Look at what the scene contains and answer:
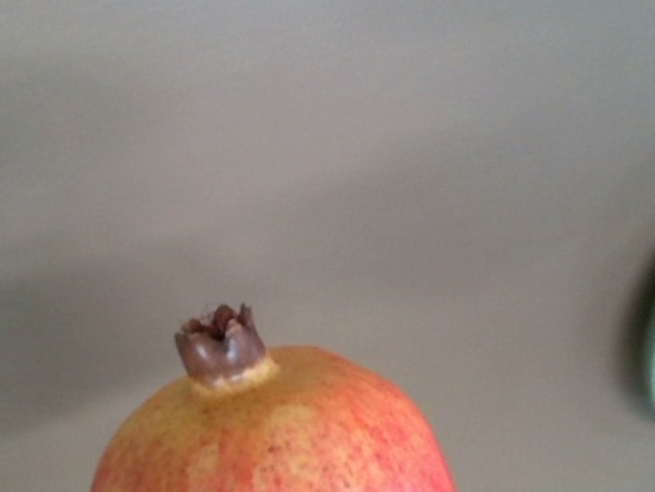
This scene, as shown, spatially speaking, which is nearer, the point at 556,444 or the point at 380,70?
the point at 380,70

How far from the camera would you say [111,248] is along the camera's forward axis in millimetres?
273

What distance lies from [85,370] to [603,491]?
0.41 m

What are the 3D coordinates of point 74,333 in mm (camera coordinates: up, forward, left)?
(-42, 282, 121)

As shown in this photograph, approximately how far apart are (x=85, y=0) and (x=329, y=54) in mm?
102

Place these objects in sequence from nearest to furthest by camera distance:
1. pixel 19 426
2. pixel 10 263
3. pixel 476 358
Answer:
pixel 10 263 < pixel 19 426 < pixel 476 358

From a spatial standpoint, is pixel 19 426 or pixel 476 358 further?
pixel 476 358

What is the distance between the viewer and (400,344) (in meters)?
0.35

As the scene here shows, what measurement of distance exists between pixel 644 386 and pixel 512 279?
0.17 meters

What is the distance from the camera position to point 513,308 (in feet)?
1.20

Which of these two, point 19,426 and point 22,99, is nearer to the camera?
point 22,99

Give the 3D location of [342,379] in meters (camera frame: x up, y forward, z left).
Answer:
(-0.028, 0.122, -0.003)

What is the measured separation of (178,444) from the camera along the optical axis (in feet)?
0.35

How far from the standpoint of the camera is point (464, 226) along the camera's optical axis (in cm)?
33.1

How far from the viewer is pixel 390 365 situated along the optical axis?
0.35 metres

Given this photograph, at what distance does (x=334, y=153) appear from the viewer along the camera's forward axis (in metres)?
0.29

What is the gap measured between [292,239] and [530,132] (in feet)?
0.46

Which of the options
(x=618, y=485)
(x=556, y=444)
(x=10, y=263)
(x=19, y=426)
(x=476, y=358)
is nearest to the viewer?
(x=10, y=263)

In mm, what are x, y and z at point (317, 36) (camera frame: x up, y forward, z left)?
(91, 269, 4)

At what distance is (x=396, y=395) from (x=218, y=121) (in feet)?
0.58

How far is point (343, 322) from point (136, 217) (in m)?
0.12

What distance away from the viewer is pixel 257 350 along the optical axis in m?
0.12

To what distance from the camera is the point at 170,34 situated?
25.0 centimetres
